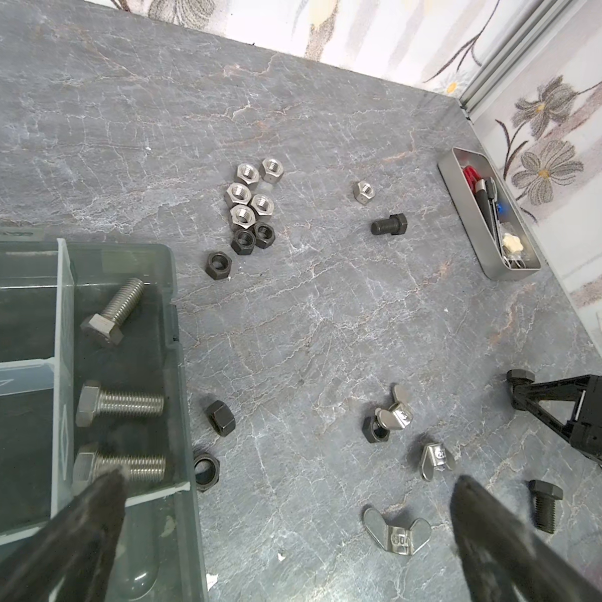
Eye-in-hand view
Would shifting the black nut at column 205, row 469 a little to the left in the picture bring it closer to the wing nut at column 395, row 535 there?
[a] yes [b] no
[b] no
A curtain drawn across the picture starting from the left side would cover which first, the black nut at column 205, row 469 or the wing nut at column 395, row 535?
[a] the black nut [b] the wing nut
[a] the black nut
